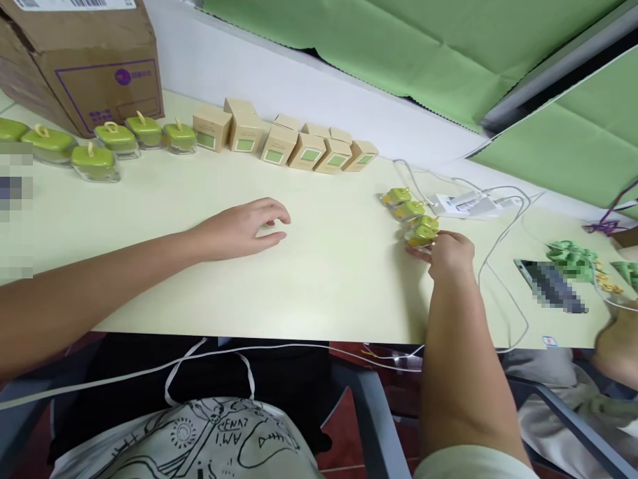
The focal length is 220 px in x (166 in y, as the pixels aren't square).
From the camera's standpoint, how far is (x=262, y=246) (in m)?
0.28

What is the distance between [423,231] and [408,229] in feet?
0.14

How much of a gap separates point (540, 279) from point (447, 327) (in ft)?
1.56

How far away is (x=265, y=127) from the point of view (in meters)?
0.40

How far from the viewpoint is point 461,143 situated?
0.64 m

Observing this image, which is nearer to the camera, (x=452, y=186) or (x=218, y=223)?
(x=218, y=223)

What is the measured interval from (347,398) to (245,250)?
1.468 ft

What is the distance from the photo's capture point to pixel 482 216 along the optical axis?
651 millimetres

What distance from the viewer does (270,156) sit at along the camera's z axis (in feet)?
1.40

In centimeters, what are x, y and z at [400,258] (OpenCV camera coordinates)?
(15.3, 4.9, 47.0)

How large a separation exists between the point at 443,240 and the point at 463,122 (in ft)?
1.56

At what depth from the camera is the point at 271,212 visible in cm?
28.0

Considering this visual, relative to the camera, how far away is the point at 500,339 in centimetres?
48.9

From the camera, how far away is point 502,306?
1.736 ft

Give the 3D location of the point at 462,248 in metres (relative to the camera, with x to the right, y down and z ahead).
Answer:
(0.218, 0.019, 0.394)

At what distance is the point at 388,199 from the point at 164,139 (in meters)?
0.45

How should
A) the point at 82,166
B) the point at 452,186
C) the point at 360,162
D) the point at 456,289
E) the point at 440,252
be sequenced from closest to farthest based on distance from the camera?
1. the point at 82,166
2. the point at 456,289
3. the point at 440,252
4. the point at 360,162
5. the point at 452,186

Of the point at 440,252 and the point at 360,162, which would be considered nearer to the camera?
the point at 440,252

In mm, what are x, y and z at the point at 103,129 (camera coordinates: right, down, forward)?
(-296, -201, 262)

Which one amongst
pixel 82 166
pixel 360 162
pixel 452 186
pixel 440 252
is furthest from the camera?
pixel 452 186

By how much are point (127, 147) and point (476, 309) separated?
23.02 inches

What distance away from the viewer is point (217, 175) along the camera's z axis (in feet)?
1.25

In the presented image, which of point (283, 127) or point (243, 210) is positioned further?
point (283, 127)
